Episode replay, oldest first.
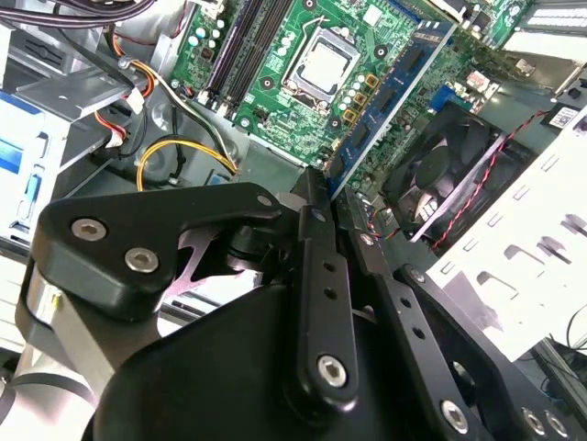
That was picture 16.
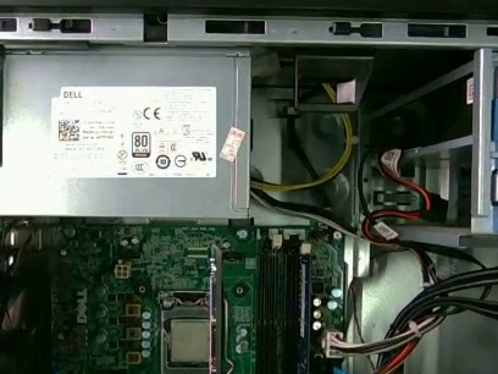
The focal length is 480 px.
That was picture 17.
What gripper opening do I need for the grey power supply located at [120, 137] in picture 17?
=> Close to 7.8 cm.
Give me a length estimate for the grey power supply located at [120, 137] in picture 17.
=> Around 11.6 cm, longest side.
